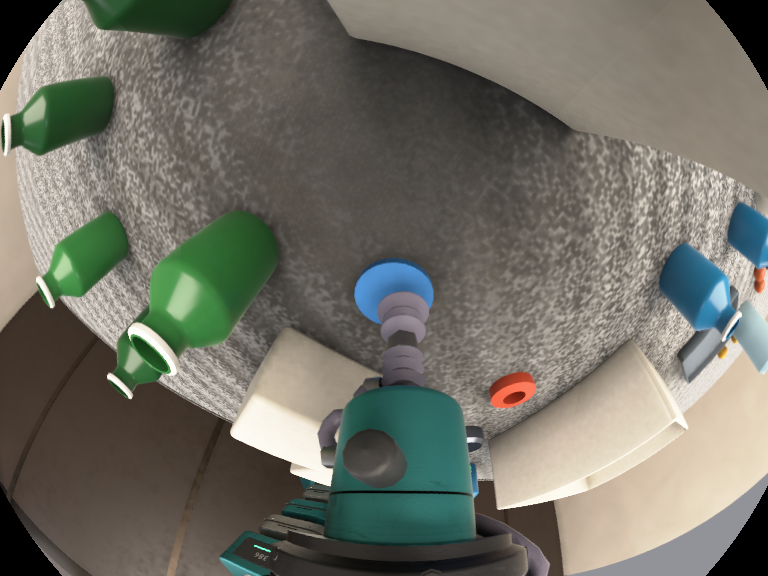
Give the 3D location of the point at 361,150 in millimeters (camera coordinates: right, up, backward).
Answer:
(-10, 59, -100)

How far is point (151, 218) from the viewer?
0.119 meters

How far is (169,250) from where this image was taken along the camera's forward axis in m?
0.133

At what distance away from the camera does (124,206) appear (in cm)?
11.3

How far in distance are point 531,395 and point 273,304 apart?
0.211m

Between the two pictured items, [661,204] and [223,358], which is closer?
[661,204]

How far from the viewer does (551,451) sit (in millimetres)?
175

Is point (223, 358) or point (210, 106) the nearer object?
point (210, 106)

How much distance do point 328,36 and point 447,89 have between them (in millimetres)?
55

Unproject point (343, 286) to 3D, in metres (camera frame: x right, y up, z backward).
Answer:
(-0.022, 0.001, -0.142)

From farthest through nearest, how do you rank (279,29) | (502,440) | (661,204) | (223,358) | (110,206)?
(502,440), (223,358), (110,206), (661,204), (279,29)

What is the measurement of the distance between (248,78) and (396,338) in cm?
13.4

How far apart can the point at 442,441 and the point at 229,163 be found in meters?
0.143

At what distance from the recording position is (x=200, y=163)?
0.334 ft

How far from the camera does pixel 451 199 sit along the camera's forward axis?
0.362ft

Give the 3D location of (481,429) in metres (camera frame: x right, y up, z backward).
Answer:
(0.103, -0.150, -0.234)

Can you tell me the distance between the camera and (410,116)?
0.091m

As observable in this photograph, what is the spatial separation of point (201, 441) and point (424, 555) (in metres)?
1.213

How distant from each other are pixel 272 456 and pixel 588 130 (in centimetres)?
127.0

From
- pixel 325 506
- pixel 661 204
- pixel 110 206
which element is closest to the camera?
pixel 661 204

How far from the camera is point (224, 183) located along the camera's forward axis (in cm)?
10.9

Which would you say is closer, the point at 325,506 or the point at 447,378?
the point at 447,378

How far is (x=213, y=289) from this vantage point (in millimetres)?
79
